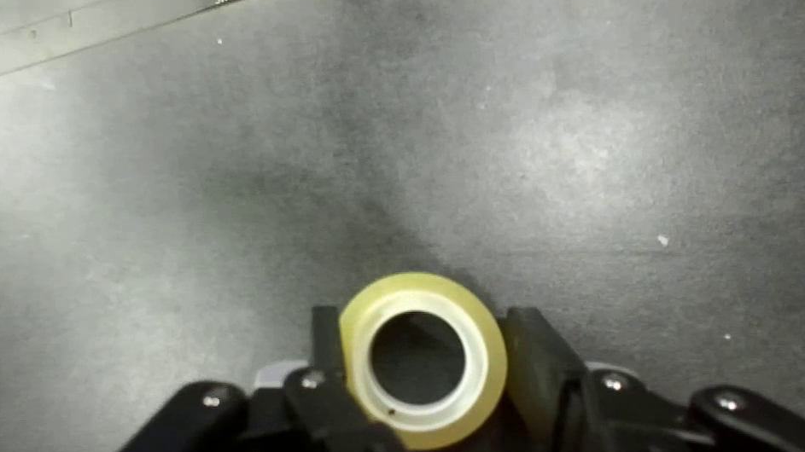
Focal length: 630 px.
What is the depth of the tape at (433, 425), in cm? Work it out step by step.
Actual span ≈ 4.6 cm
Edges: (413, 273), (437, 446)
Apparent span = sqrt((437 - 413)^2 + (446 - 273)^2) = 175 px
Depth = focal length * actual span / apparent span = 630 * 4.6 / 175 = 16.6 cm
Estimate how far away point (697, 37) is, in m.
0.169
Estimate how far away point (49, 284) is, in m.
0.204
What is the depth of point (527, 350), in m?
0.152
